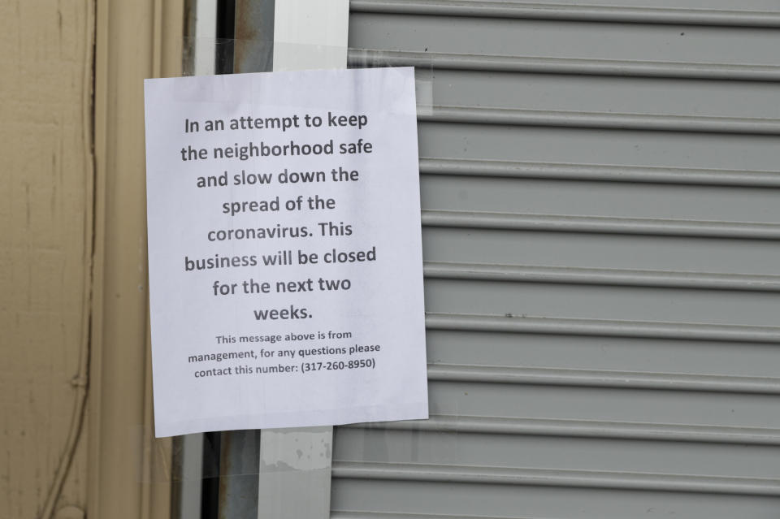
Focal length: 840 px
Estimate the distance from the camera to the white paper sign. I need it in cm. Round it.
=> 66 cm
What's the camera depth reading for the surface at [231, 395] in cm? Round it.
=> 66 cm
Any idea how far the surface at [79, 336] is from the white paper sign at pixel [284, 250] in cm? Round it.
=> 17 cm
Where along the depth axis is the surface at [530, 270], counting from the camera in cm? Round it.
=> 68 cm
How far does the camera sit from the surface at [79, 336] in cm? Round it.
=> 65 cm
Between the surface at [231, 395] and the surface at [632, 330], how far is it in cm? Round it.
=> 33 cm
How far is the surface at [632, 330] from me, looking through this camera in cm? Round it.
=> 68 cm
